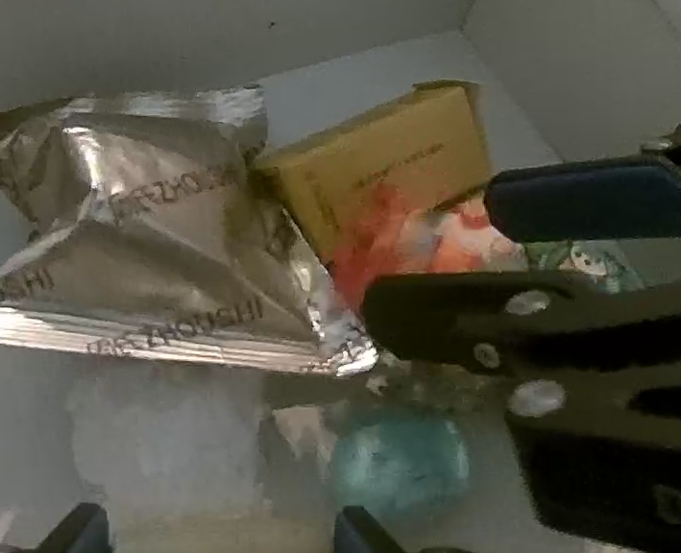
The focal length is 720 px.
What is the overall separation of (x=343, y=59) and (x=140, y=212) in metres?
0.131

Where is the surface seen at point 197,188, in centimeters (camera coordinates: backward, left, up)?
(-16.0, 3.3, 2.1)

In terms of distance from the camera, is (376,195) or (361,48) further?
(361,48)

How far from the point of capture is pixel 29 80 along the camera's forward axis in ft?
0.599

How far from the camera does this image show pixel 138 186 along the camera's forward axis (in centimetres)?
15.0

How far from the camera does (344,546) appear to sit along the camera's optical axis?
116mm

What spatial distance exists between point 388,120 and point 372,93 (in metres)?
0.057

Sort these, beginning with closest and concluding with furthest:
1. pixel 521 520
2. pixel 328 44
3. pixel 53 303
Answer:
1. pixel 53 303
2. pixel 521 520
3. pixel 328 44

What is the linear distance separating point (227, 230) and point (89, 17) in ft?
0.253

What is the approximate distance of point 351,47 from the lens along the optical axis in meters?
0.250

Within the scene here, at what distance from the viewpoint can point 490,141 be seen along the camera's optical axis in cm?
25.1

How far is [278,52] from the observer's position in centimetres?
23.3

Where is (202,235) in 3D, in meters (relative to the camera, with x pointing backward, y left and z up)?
(-0.155, 0.031, 0.009)

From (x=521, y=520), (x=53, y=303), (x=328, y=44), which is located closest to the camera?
(x=53, y=303)

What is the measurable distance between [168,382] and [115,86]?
10.2cm

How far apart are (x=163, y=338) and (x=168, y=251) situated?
0.019 metres

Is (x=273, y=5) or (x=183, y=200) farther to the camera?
(x=273, y=5)

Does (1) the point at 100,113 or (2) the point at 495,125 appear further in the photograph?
(2) the point at 495,125

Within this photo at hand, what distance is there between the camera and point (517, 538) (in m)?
0.184

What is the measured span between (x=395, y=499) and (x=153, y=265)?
3.23 inches

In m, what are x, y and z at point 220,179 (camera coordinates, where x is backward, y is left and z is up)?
(-0.166, 0.028, 0.024)

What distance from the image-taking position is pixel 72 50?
18.4cm

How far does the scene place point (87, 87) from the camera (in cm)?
19.9
